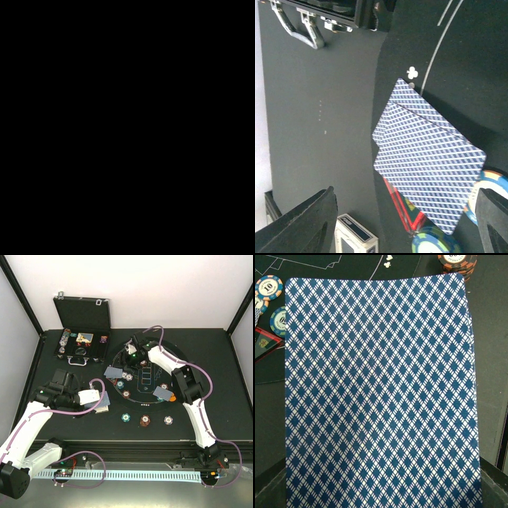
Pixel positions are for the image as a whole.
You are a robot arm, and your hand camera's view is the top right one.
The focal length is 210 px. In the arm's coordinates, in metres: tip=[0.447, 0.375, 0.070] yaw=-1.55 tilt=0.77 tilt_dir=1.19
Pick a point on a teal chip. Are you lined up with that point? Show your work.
Teal chip: pixel (437, 243)
Spot straight below the gripper: (454, 170)
Error right in the image: about -0.011 m
Error up in the image: about -0.058 m
Image right, in the arm's axes = (cos(yaw), sin(yaw)) = (cos(-1.55), sin(-1.55)) = (0.021, -1.000)
Image up, in the arm's axes = (-sin(yaw), cos(yaw)) = (1.000, 0.021)
Move = error right * image right + error up * image up = -0.011 * (0.021, -1.000) + (-0.058) * (1.000, 0.021) = (-0.058, 0.010) m
New position = tip + move = (0.447, 0.375) + (-0.058, 0.010) = (0.389, 0.385) m
Length of the move = sqrt((-0.058)^2 + 0.010^2) = 0.059 m
Lined up (within 0.02 m)? 0.059 >= 0.02, so no
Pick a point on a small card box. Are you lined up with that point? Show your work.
Small card box: pixel (355, 234)
Spot straight below the gripper: (454, 170)
Error right in the image: about -0.120 m
Error up in the image: about -0.110 m
Image right, in the arm's axes = (cos(yaw), sin(yaw)) = (cos(-1.55), sin(-1.55)) = (0.021, -1.000)
Image up, in the arm's axes = (-sin(yaw), cos(yaw)) = (1.000, 0.021)
Move = error right * image right + error up * image up = -0.120 * (0.021, -1.000) + (-0.110) * (1.000, 0.021) = (-0.113, 0.118) m
New position = tip + move = (0.447, 0.375) + (-0.113, 0.118) = (0.334, 0.493) m
Length of the move = sqrt((-0.113)^2 + 0.118^2) = 0.163 m
Lined up (within 0.02 m)? 0.163 >= 0.02, so no
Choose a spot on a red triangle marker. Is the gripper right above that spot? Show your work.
Red triangle marker: pixel (404, 209)
Spot straight below the gripper: (454, 170)
Error right in the image: about -0.048 m
Error up in the image: about -0.049 m
Image right, in the arm's axes = (cos(yaw), sin(yaw)) = (cos(-1.55), sin(-1.55)) = (0.021, -1.000)
Image up, in the arm's axes = (-sin(yaw), cos(yaw)) = (1.000, 0.021)
Move = error right * image right + error up * image up = -0.048 * (0.021, -1.000) + (-0.049) * (1.000, 0.021) = (-0.050, 0.047) m
New position = tip + move = (0.447, 0.375) + (-0.050, 0.047) = (0.397, 0.422) m
Length of the move = sqrt((-0.050)^2 + 0.047^2) = 0.069 m
Lined up (within 0.02 m)? 0.069 >= 0.02, so no
